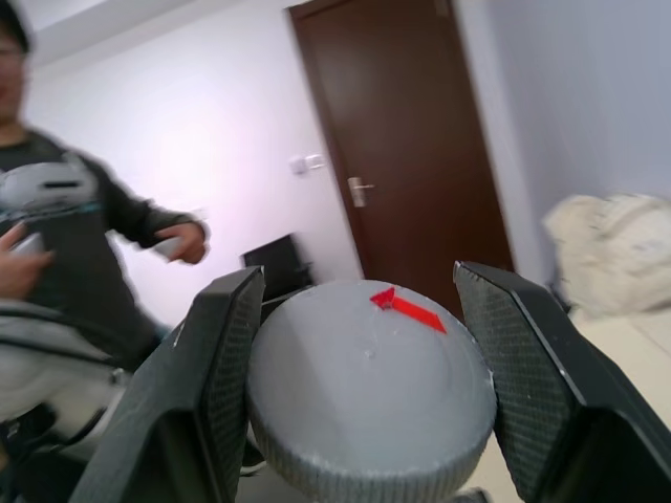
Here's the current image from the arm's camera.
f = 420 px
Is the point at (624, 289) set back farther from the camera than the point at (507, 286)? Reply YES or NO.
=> YES
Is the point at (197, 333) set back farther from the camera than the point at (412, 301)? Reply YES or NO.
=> NO
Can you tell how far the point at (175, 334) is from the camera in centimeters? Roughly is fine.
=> 7 cm
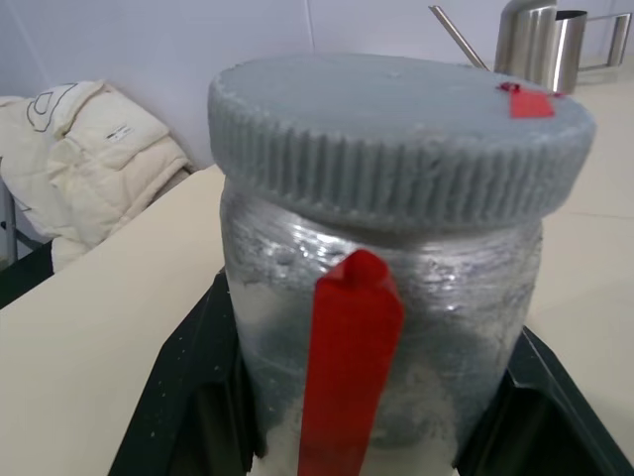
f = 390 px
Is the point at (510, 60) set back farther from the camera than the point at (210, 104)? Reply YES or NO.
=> YES
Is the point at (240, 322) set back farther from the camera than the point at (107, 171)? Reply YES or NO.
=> NO
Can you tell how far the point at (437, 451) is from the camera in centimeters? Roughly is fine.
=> 6 cm
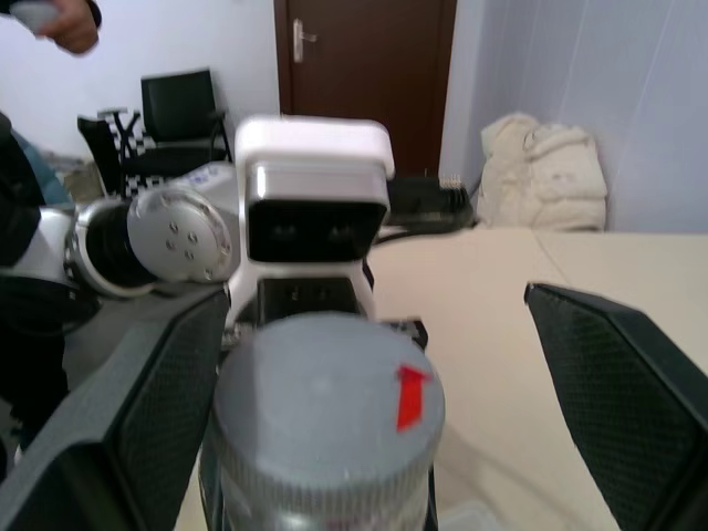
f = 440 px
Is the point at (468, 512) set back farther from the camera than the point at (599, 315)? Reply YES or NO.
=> YES
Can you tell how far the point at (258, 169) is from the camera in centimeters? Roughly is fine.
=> 12 cm
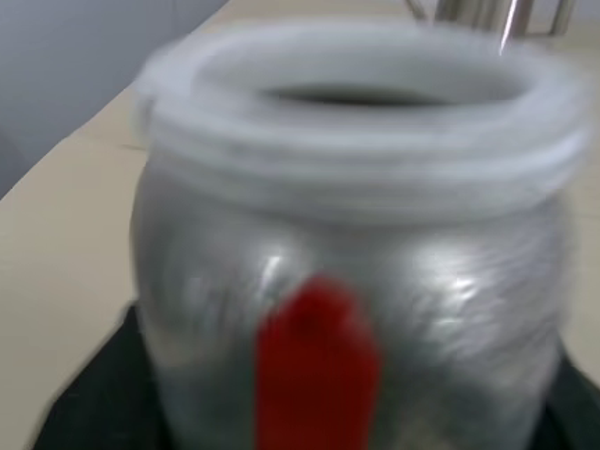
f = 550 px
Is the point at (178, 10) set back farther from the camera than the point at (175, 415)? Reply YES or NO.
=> YES
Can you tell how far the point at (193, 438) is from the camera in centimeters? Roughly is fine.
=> 6 cm
